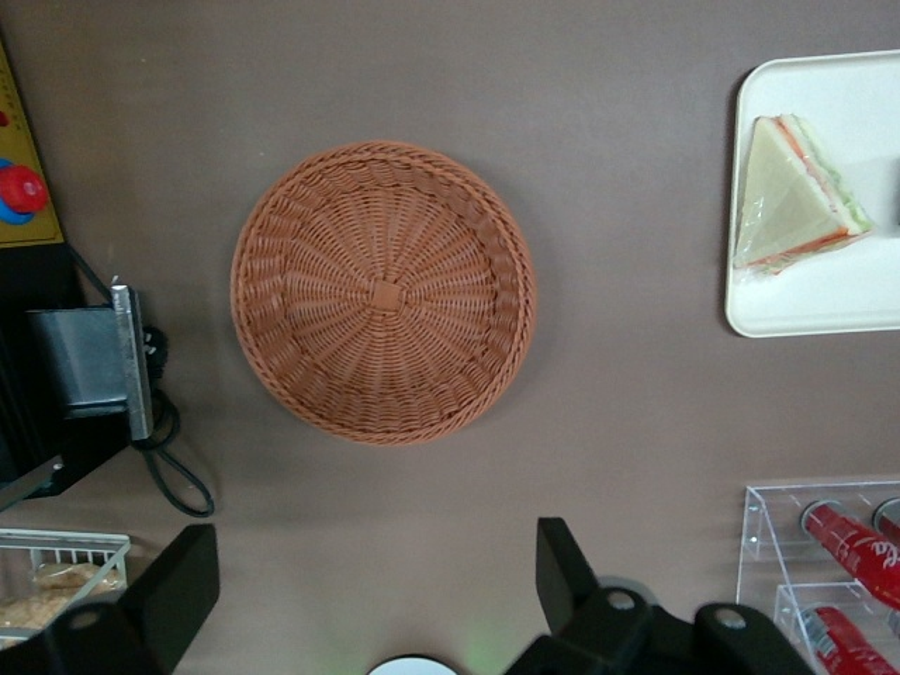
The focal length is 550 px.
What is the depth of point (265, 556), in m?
0.664
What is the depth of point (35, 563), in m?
0.665
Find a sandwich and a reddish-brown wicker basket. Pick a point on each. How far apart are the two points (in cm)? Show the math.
Sandwich: pixel (802, 211), depth ≈ 48.0 cm
Reddish-brown wicker basket: pixel (383, 274), depth ≈ 55.6 cm
Difference in the image plane ≈ 38.4 cm
Depth difference = 55.6 - 48.0 = 7.6 cm
Distance = sqrt(difference in the image plane^2 + depth difference^2) = sqrt(38.4^2 + 7.6^2) = 39.1 cm
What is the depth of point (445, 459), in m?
0.624
